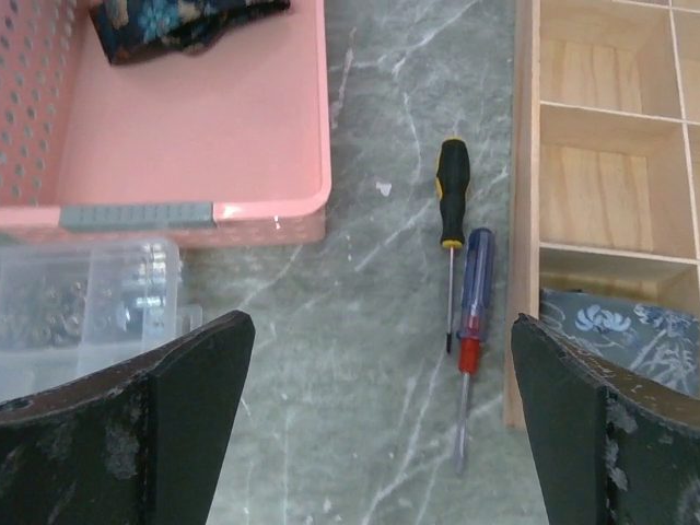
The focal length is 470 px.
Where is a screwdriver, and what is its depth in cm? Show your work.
Position in the image: (453, 164)
Edges: (452, 137), (452, 327)
Span in pixels = 327 − 137 = 190 px
Real span ≈ 14.1 cm
Depth = focal length × real span ÷ span in pixels = 470 × 14.1 ÷ 190 = 34.9 cm
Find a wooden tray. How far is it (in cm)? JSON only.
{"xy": [688, 202], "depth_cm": 32.2}
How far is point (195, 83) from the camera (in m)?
0.376
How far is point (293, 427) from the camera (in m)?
0.303
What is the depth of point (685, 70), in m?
0.412
